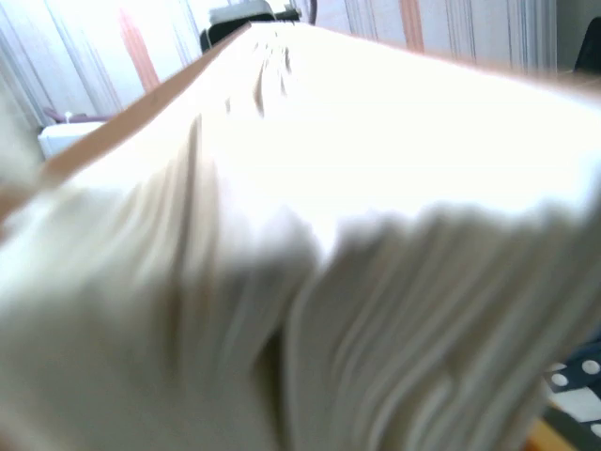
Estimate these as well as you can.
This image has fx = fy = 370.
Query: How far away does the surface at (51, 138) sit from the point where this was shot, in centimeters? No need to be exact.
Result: Estimated at 43 centimeters.
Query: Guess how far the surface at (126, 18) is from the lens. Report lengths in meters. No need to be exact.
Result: The depth is 0.65 meters.
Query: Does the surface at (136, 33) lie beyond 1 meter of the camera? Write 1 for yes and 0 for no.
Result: 0
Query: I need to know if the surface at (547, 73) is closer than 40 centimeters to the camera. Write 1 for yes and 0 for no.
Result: 0
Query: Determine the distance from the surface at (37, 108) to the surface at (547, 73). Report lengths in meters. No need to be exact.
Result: Around 1.01 meters.
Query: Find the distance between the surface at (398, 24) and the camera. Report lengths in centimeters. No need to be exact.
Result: That's 71 centimeters.
